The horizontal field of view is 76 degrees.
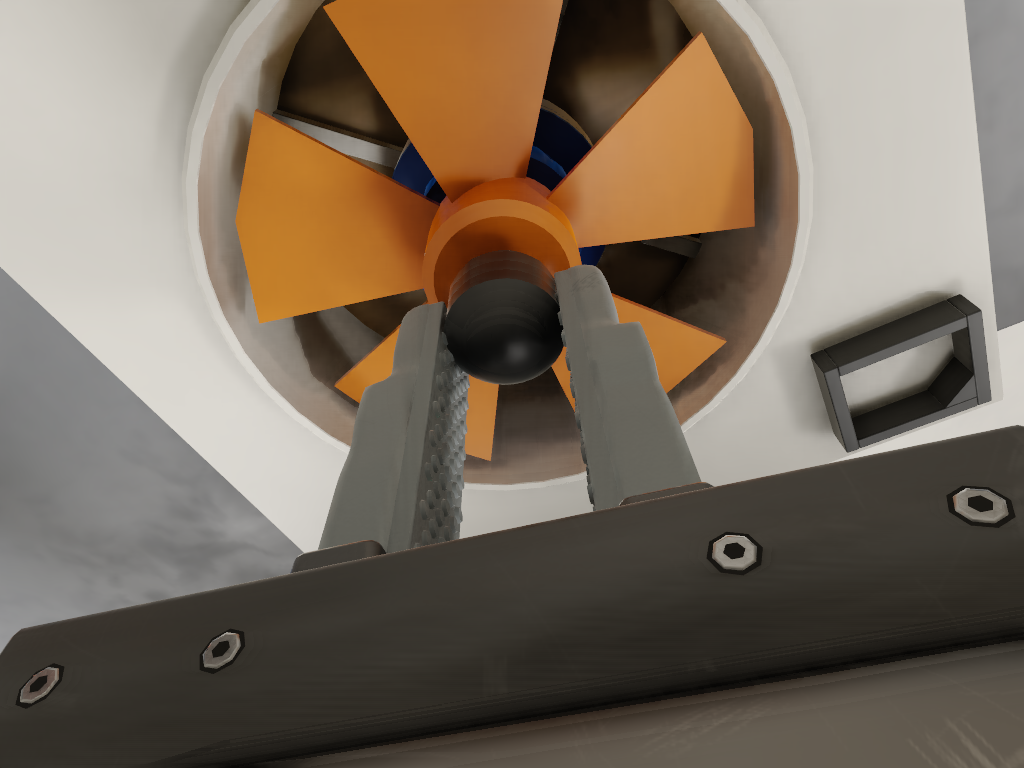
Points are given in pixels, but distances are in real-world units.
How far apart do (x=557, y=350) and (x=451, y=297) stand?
25 millimetres

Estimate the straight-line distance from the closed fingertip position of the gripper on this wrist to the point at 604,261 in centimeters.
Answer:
10.0

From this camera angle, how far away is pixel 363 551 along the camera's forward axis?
0.08m

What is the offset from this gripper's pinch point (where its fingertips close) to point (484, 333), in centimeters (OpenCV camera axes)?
(-0.5, 0.4, -2.1)

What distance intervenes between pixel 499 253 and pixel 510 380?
2.8cm

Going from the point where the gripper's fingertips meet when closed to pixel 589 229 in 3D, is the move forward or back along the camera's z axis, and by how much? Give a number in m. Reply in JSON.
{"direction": "forward", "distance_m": 0.022}

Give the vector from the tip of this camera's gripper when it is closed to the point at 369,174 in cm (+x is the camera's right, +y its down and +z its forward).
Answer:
(-3.6, -3.9, 1.4)

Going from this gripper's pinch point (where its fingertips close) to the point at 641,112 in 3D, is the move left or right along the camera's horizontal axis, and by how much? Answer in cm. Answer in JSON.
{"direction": "right", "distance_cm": 3.1}

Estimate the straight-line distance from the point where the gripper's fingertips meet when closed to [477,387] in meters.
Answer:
0.05

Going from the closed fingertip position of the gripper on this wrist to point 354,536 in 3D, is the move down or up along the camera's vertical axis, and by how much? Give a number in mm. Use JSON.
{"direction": "down", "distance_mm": 36}

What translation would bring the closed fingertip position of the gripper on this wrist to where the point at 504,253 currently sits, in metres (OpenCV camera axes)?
(-0.001, -0.014, -0.010)

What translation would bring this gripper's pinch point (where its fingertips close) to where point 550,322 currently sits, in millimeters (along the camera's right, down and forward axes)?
(8, 2, -19)

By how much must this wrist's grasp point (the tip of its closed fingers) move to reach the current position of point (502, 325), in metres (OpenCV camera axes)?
(-0.001, 0.003, -0.022)

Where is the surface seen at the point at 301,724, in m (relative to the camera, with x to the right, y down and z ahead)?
(-0.018, 0.029, 0.056)

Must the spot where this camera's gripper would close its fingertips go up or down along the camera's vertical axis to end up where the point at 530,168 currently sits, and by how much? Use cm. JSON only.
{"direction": "up", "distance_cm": 4.4}

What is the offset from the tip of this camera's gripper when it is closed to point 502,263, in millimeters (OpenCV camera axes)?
(-1, -11, -14)

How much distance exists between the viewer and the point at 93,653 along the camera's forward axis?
2.72 inches

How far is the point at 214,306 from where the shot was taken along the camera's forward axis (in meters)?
0.17

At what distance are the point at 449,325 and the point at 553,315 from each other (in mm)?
22

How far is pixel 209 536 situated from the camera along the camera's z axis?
34.2 cm
